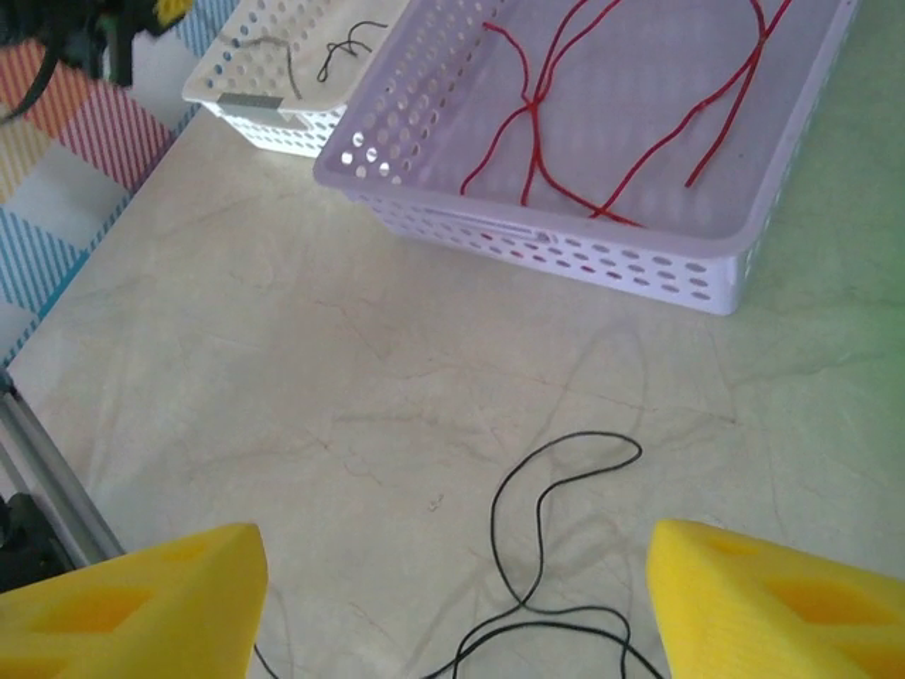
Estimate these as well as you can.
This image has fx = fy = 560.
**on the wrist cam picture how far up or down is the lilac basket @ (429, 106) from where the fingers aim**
Up: 4.8 cm

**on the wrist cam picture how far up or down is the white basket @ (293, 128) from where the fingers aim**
Up: 3.2 cm

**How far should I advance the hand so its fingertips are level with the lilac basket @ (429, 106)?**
Roughly 36.5 cm

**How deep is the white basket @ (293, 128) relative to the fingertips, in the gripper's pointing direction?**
Roughly 38.4 cm

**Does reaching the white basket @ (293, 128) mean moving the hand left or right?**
Left

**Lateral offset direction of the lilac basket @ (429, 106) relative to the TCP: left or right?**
Left

